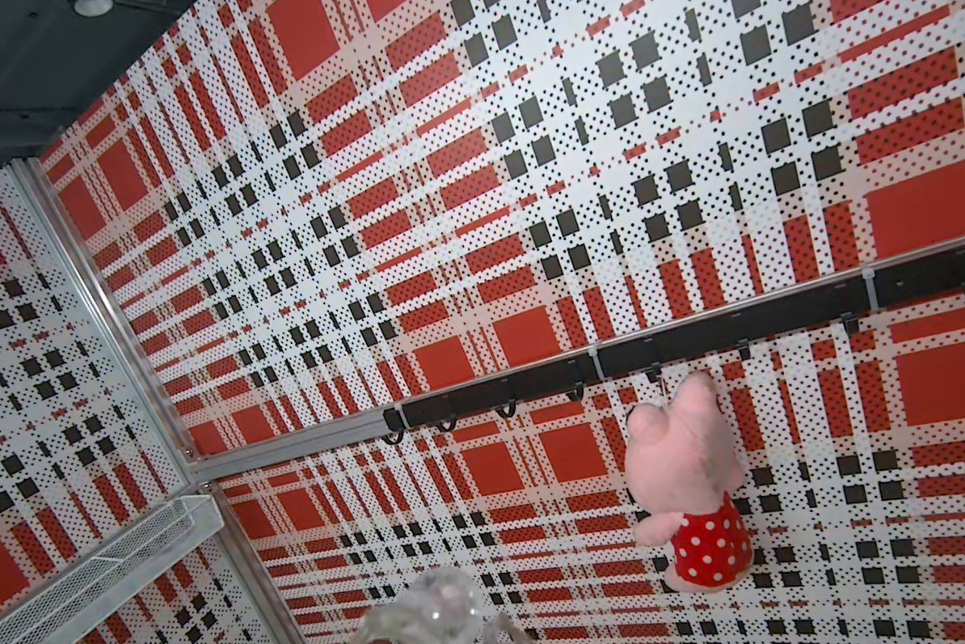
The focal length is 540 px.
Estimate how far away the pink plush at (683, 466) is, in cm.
50.2
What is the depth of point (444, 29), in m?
0.52
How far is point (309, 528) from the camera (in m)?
0.90
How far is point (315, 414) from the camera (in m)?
0.78
